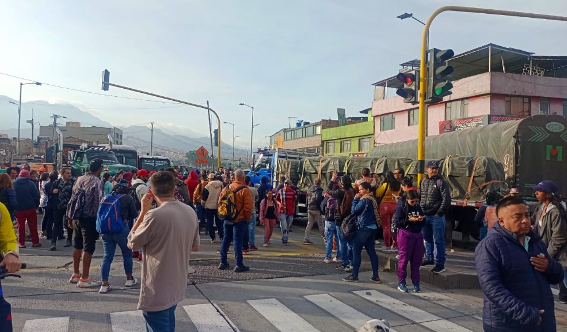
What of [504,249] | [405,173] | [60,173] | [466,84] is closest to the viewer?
[504,249]

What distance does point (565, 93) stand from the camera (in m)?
30.3

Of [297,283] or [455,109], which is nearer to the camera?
[297,283]

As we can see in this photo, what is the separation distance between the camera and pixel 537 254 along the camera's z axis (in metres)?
3.02

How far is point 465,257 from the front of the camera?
377 inches

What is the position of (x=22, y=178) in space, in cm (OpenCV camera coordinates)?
(-568, 28, 926)

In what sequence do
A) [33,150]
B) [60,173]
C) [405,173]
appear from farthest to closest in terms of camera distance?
1. [33,150]
2. [405,173]
3. [60,173]

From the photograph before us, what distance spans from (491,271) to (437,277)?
4651 millimetres

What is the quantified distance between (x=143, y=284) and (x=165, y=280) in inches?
7.5

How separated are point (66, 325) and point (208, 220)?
5.86 m

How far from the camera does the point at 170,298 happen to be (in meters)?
3.40

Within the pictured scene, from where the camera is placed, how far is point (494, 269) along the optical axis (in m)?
2.92

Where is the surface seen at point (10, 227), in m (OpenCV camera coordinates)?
(-2.17, 0.49, 3.38)

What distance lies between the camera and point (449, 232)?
10703 millimetres

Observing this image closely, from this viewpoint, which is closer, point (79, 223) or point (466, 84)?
point (79, 223)

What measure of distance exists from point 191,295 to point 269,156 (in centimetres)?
1611

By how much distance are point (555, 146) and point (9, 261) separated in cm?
1251

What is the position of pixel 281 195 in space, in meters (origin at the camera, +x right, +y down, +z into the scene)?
(-0.06, 0.77, 11.05)

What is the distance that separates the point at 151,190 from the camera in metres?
3.95

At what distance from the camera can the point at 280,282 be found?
7.00 meters

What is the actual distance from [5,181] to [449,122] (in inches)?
1200

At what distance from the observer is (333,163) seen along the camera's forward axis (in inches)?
559
